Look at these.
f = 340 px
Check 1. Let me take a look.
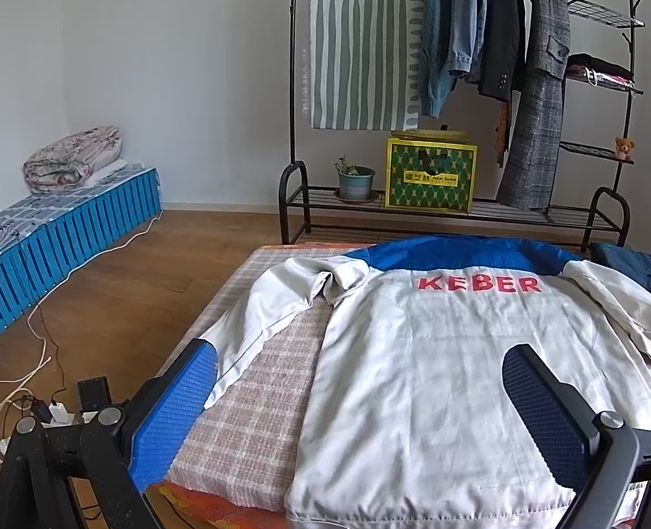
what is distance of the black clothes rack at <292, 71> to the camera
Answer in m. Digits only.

1.23

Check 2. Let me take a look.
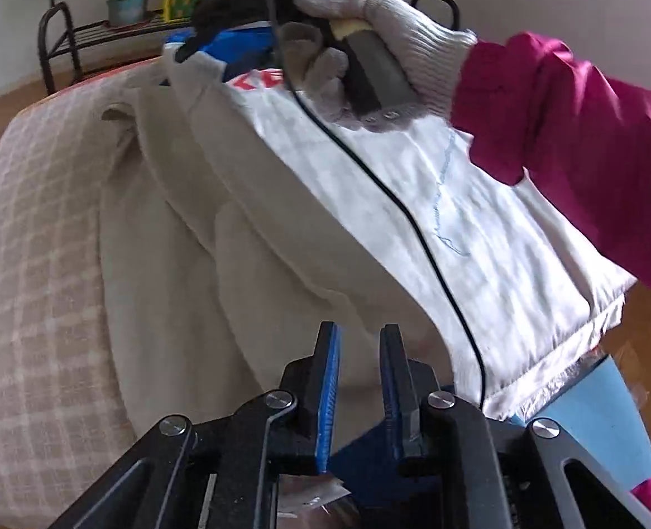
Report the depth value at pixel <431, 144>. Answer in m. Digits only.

0.44

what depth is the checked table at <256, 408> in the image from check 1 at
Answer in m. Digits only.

0.47

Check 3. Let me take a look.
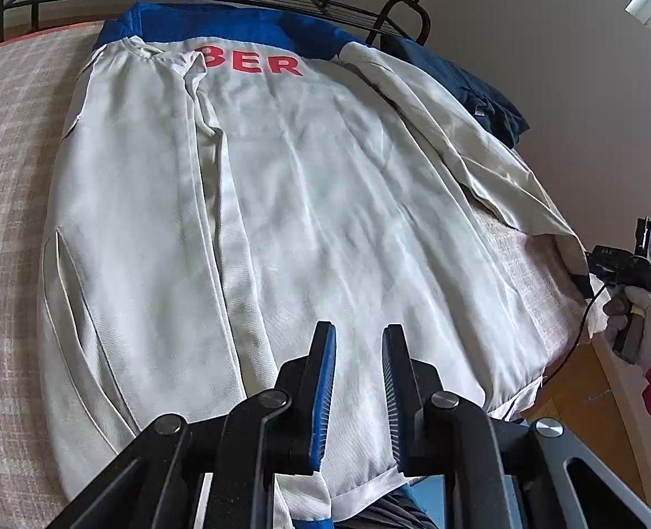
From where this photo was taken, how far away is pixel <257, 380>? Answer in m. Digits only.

0.20

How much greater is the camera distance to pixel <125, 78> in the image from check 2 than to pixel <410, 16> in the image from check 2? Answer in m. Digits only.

0.30

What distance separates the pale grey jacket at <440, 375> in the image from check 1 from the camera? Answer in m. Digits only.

0.46

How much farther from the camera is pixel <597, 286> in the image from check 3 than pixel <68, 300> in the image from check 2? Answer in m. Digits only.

0.21

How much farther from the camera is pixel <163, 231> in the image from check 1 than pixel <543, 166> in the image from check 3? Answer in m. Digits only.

0.97

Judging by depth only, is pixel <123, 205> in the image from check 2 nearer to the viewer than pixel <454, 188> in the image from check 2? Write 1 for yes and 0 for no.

1

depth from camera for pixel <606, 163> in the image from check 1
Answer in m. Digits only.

1.18

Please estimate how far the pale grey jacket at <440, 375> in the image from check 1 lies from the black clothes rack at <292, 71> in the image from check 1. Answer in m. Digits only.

1.25

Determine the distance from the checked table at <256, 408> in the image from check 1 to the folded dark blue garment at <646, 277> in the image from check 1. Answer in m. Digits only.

0.89

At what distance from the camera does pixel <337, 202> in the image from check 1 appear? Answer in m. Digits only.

1.49

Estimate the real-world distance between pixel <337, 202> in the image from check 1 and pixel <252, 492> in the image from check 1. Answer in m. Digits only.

1.27

